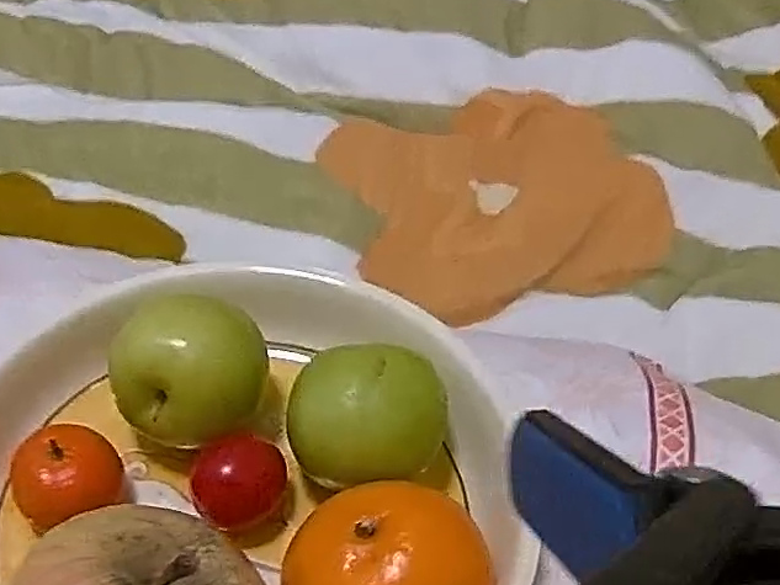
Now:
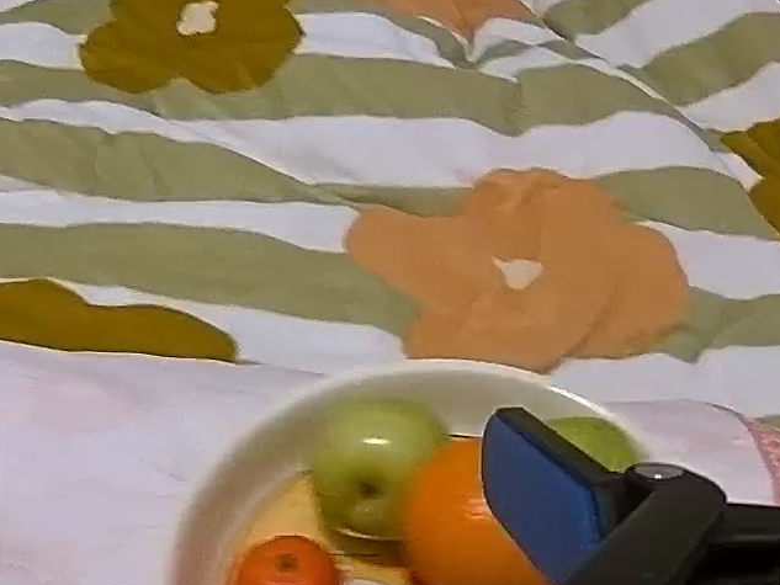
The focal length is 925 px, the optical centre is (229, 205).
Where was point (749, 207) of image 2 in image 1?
[759, 152]
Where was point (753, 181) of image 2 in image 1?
[769, 126]
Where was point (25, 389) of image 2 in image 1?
out of view
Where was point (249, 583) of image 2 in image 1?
[22, 465]
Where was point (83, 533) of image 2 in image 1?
out of view
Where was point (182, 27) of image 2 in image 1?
out of view
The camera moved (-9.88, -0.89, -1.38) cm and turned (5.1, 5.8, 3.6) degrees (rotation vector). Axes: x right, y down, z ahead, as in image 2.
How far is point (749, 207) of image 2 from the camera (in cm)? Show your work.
Match in image 1: (759, 152)
Lens distortion: too large to triangulate
Estimated depth ≈ 72.6 cm
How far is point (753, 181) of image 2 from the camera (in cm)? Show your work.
Match in image 1: (769, 126)
Lens distortion: too large to triangulate
Estimated depth ≈ 76.9 cm
